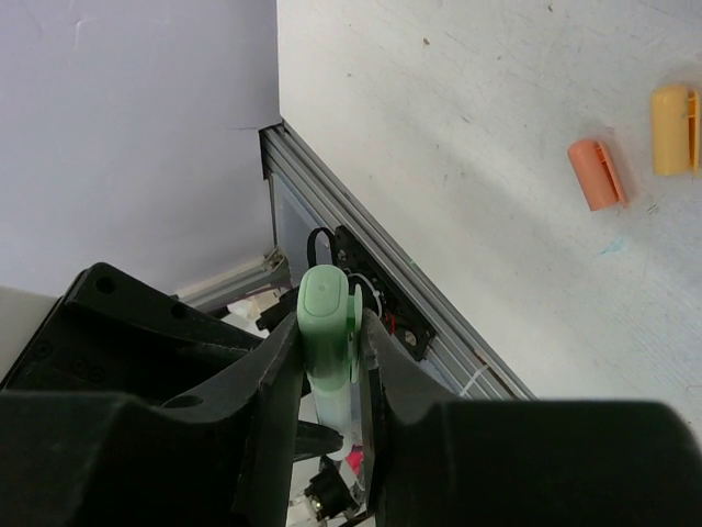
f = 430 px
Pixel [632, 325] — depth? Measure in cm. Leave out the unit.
27.2

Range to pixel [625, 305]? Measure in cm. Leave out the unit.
27.0

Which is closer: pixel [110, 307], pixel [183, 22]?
pixel [110, 307]

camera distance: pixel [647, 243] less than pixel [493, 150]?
yes

